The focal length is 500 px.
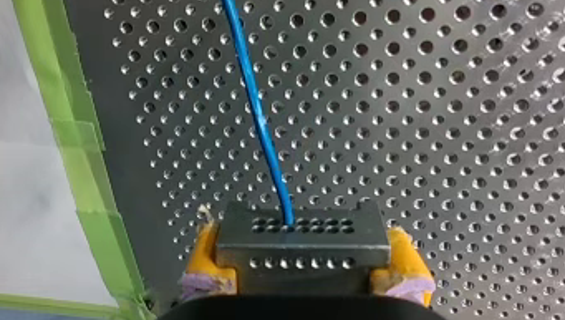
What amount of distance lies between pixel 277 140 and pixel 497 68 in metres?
0.155

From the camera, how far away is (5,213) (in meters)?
0.482

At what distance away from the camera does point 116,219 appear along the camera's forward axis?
0.448m

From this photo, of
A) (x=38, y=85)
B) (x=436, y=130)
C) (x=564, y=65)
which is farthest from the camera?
(x=38, y=85)

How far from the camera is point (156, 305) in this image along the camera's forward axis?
1.644ft

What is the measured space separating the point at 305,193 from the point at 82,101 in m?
0.185

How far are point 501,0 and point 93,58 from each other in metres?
0.274

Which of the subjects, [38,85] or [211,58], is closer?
[211,58]

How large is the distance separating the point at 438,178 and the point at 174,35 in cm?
20.9

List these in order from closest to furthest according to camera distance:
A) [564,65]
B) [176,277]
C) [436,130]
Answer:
[564,65]
[436,130]
[176,277]

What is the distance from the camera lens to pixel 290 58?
332mm

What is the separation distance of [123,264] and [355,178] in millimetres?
248

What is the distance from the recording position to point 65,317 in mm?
638

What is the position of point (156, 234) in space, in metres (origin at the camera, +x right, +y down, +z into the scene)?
(-0.112, 0.067, 0.448)

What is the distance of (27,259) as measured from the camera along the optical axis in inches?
20.16

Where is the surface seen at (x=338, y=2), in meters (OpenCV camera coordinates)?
(0.035, -0.096, 0.307)

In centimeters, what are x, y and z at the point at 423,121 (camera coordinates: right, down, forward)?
(9.5, -2.6, 33.4)

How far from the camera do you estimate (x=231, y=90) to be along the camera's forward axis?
0.355 m

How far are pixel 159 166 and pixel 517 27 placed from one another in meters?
0.276

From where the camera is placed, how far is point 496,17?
0.292 m

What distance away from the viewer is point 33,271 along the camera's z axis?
520 mm

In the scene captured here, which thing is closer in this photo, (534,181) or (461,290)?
(534,181)

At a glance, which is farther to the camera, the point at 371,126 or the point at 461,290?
the point at 461,290
